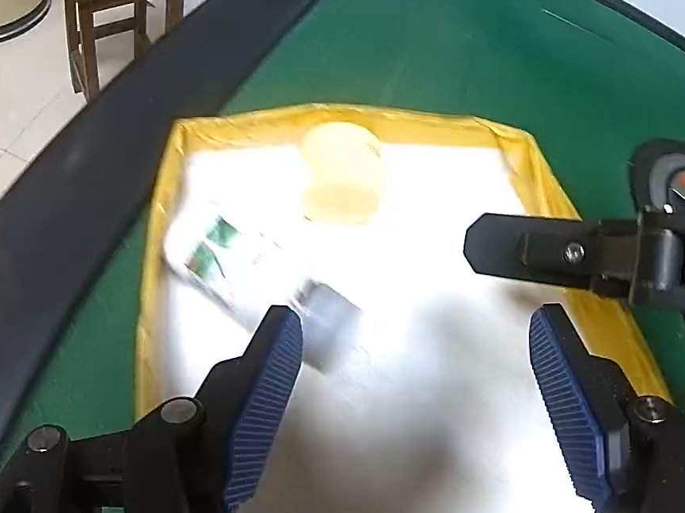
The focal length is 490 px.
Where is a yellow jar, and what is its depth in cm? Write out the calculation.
Pixel: (343, 174)
Edge pixels: (339, 122), (345, 225)
Apparent size = √((345 - 339)² + (225 - 122)²) = 103 px
True size ≈ 4.7 cm
Depth = focal length · true size / apparent size = 490 · 4.7 / 103 = 22.4 cm
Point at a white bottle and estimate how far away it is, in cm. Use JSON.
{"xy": [248, 262], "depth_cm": 16.9}
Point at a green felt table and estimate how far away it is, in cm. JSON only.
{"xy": [455, 39], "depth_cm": 39.6}
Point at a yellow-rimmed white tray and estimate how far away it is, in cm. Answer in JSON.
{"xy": [351, 122], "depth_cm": 22.6}
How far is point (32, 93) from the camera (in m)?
1.071
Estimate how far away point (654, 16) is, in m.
1.240
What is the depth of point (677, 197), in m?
0.357
